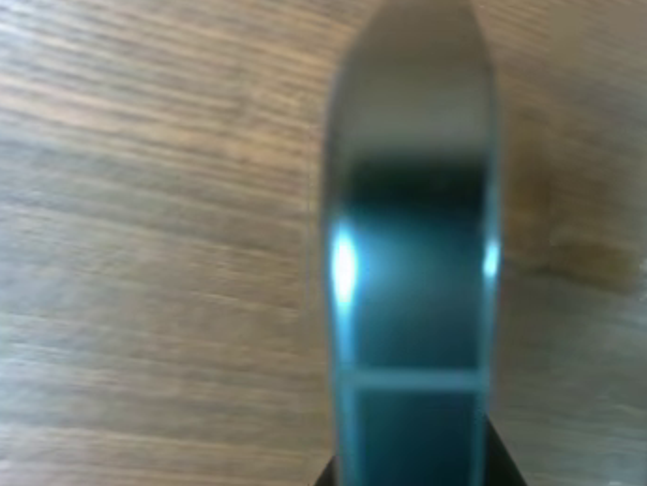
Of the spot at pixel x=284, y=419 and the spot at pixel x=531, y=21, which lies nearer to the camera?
the spot at pixel x=531, y=21
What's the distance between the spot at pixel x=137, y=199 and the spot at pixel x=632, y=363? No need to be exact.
about 17 cm
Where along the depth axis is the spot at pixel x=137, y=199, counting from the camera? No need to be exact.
about 17 cm
